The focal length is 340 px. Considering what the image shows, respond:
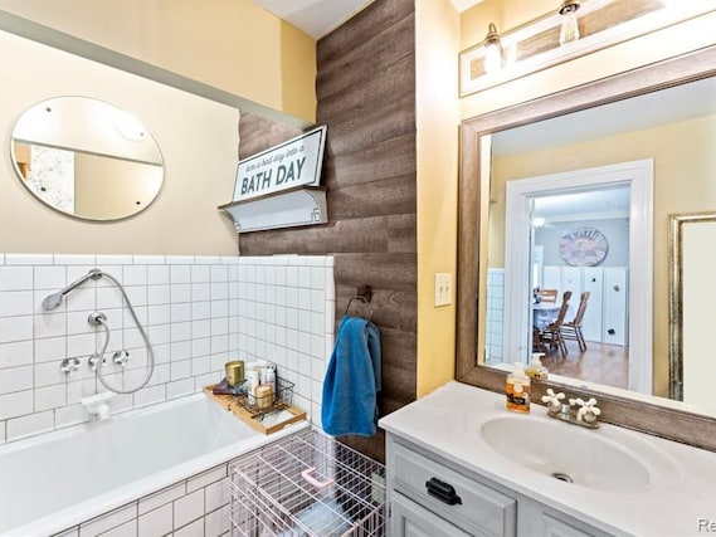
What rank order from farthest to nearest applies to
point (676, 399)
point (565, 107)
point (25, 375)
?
point (25, 375), point (565, 107), point (676, 399)

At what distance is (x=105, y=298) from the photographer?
1.90m

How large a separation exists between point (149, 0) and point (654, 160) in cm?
175

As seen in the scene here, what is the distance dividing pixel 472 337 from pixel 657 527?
0.82 metres

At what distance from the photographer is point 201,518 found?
57.1 inches

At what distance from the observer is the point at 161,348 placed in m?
2.09

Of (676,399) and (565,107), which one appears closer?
(676,399)

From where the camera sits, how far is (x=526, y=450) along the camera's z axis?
1.11 meters

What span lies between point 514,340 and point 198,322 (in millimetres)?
1878

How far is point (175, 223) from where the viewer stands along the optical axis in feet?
7.50

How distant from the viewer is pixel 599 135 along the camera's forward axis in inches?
44.7

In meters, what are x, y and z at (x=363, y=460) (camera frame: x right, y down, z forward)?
(0.03, 0.84, 1.48)

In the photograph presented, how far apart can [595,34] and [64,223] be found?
258 cm

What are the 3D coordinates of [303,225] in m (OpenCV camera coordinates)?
(-0.29, -0.23, 1.85)

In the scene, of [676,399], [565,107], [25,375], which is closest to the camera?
[676,399]

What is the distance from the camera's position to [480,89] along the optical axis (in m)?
1.40

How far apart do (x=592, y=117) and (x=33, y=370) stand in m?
2.63

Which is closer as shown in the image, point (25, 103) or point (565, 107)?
point (565, 107)

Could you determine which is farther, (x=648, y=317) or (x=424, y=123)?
(x=424, y=123)

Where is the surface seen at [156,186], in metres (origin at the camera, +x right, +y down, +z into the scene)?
(-1.27, -0.52, 2.21)

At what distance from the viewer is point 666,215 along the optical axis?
1.03 meters

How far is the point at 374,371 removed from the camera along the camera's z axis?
1.37m

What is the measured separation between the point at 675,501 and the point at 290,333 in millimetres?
1603
